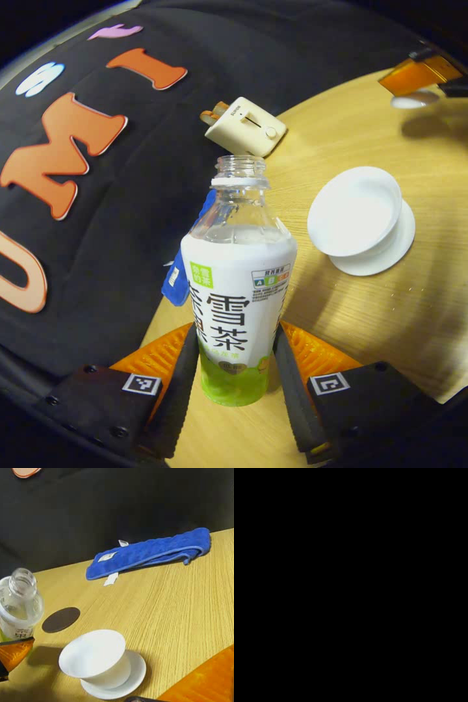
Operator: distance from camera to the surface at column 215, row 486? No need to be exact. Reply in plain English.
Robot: Close to 63 cm.
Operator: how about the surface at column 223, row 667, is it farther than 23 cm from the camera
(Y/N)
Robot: N
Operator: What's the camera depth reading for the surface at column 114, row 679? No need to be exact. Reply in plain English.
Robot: Close to 23 cm.
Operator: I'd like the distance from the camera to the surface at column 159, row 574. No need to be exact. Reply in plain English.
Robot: It's 57 cm away.
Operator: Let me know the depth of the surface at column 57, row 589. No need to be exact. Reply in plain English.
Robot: Approximately 75 cm.
